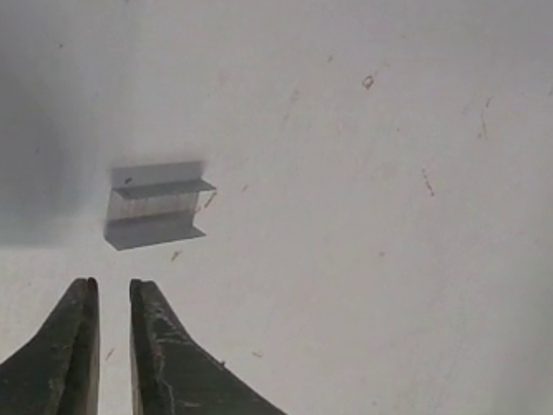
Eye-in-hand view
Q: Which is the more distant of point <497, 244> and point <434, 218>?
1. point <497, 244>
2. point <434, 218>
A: 1
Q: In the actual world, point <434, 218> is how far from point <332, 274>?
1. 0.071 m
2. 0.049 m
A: 2
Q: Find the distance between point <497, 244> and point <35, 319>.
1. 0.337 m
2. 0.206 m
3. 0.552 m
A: 2
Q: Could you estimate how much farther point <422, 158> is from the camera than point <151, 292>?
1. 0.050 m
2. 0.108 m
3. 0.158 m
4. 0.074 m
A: 2
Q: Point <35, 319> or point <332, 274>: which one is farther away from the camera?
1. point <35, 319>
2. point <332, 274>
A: 2
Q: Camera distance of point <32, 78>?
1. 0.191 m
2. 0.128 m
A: 2
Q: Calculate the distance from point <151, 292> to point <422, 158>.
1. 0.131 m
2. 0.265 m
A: 1
